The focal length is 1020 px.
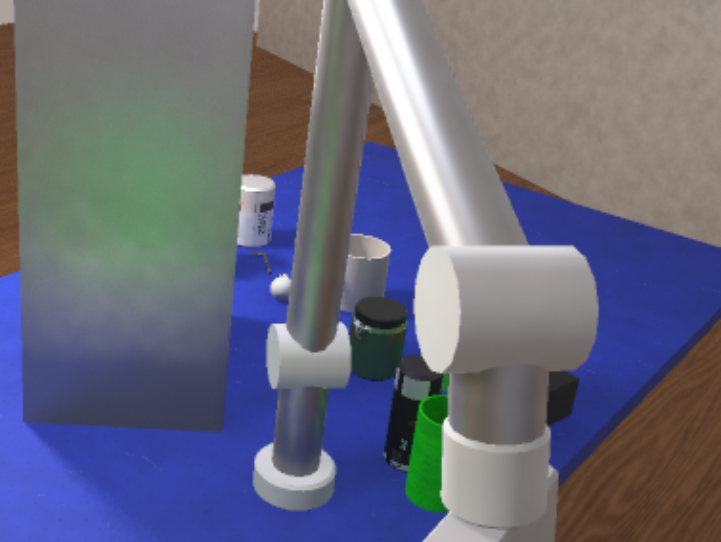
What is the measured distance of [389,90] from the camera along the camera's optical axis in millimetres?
716

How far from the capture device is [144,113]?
106.6 cm

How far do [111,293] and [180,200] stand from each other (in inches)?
5.60

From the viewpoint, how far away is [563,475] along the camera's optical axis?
129.8 cm

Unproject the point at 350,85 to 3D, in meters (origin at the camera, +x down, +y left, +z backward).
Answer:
(-0.169, 0.010, -0.935)

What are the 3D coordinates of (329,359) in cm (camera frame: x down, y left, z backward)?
(9.1, 3.3, -107.4)

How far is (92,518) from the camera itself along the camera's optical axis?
107.7 centimetres

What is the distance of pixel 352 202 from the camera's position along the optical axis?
1004mm

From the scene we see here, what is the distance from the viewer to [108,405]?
47.90 inches

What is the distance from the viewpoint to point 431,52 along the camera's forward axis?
72.6 centimetres

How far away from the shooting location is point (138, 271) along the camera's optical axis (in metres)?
1.14

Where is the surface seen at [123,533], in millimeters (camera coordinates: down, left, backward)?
(278, 251, -1063)

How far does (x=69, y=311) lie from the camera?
1156 mm
